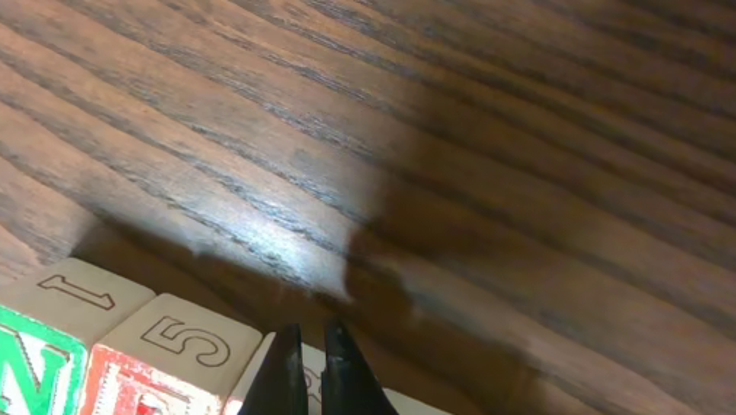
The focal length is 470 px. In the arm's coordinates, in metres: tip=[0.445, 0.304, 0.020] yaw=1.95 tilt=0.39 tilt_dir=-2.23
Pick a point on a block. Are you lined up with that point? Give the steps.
Block: pixel (44, 318)
Where the gripper would land: (319, 316)
Gap right in the picture ≈ -0.056 m
Gap up in the picture ≈ 0.005 m
Picture right, in the arm's axes = (cos(yaw), sin(yaw)) = (cos(1.95), sin(1.95)) = (-0.370, 0.929)
Picture up, in the arm's axes = (-sin(yaw), cos(yaw)) = (-0.929, -0.370)
Move = gap right · picture right + gap up · picture up = -0.056 · (-0.370, 0.929) + 0.005 · (-0.929, -0.370) = (0.016, -0.054) m
Target = tip + move = (0.445, 0.304) + (0.016, -0.054) = (0.461, 0.250) m
Distance to move = √(0.016² + (-0.054)²) = 0.056 m
Lined up (within 0.02 m)? 0.056 ≥ 0.02, so no
